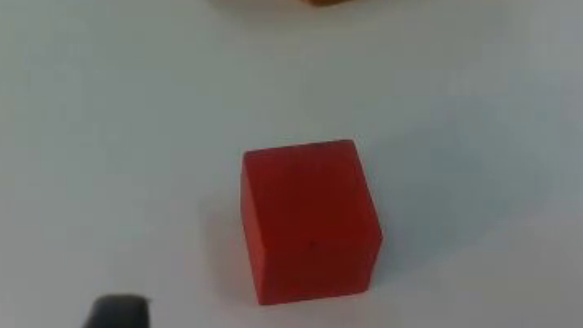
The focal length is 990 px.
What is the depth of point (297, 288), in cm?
42.5
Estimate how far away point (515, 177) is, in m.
0.47
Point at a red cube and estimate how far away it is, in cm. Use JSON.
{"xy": [309, 215], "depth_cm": 40.8}
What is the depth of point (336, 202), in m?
0.41
